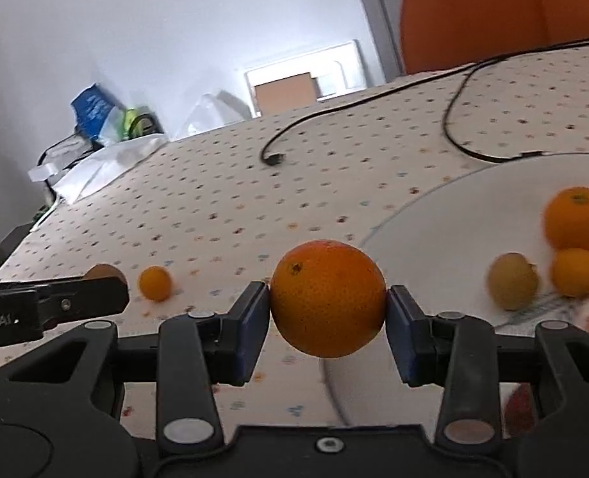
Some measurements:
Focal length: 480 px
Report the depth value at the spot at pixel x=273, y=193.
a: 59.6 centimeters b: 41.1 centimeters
b
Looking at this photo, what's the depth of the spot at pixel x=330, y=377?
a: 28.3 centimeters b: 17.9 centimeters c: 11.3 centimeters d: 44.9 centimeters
b
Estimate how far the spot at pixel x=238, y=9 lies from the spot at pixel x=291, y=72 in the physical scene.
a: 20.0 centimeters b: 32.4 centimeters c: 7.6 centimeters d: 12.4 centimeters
b
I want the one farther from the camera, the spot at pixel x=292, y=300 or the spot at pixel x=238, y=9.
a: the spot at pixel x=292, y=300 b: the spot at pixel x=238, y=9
b
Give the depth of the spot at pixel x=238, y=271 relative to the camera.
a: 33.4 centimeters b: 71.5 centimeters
a
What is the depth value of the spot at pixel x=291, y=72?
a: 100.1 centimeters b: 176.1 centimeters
b
